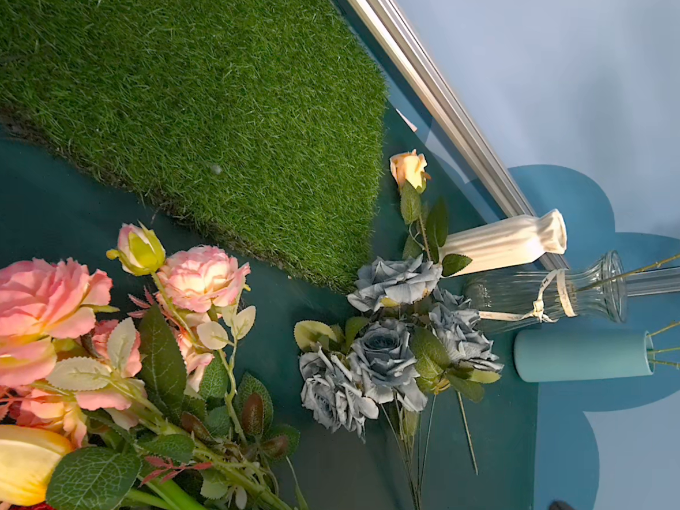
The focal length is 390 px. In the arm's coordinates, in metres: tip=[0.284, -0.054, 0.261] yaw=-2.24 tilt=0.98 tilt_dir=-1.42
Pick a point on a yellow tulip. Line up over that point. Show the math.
Yellow tulip: pixel (8, 459)
Spot straight below the gripper: (121, 428)
Offset right in the picture ≈ -0.050 m
Offset up in the picture ≈ -0.006 m
Picture right, in the arm's axes = (cos(yaw), sin(yaw)) = (cos(-2.24), sin(-2.24)) = (-0.620, -0.784)
Picture up, in the arm's axes = (-sin(yaw), cos(yaw)) = (0.784, -0.620)
Move = offset right × picture right + offset up × picture up = -0.050 × (-0.620, -0.784) + (-0.006) × (0.784, -0.620) = (0.026, 0.043) m
New position = tip + move = (0.284, -0.054) + (0.026, 0.043) = (0.310, -0.011) m
Distance to move = √(0.026² + 0.043²) = 0.050 m
Lined up to begin with (within 0.02 m)? 0.050 ≥ 0.02, so no
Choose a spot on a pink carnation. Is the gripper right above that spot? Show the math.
Pink carnation: pixel (201, 277)
Spot straight below the gripper: (121, 428)
Offset right in the picture ≈ 0.039 m
Offset up in the picture ≈ 0.087 m
Picture right, in the arm's axes = (cos(yaw), sin(yaw)) = (cos(-2.24), sin(-2.24)) = (-0.620, -0.784)
Picture up, in the arm's axes = (-sin(yaw), cos(yaw)) = (0.784, -0.620)
Move = offset right × picture right + offset up × picture up = 0.039 × (-0.620, -0.784) + 0.087 × (0.784, -0.620) = (0.044, -0.085) m
New position = tip + move = (0.284, -0.054) + (0.044, -0.085) = (0.328, -0.139) m
Distance to move = √(0.044² + (-0.085)²) = 0.096 m
Lined up (within 0.02 m)? 0.096 ≥ 0.02, so no
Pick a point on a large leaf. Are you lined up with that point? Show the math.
Large leaf: pixel (93, 479)
Spot straight below the gripper: (121, 428)
Offset right in the picture ≈ -0.017 m
Offset up in the picture ≈ -0.019 m
Picture right, in the arm's axes = (cos(yaw), sin(yaw)) = (cos(-2.24), sin(-2.24)) = (-0.620, -0.784)
Picture up, in the arm's axes = (-sin(yaw), cos(yaw)) = (0.784, -0.620)
Move = offset right × picture right + offset up × picture up = -0.017 × (-0.620, -0.784) + (-0.019) × (0.784, -0.620) = (-0.004, 0.025) m
New position = tip + move = (0.284, -0.054) + (-0.004, 0.025) = (0.280, -0.029) m
Distance to move = √((-0.004)² + 0.025²) = 0.025 m
Lined up (within 0.02 m)? 0.025 ≥ 0.02, so no
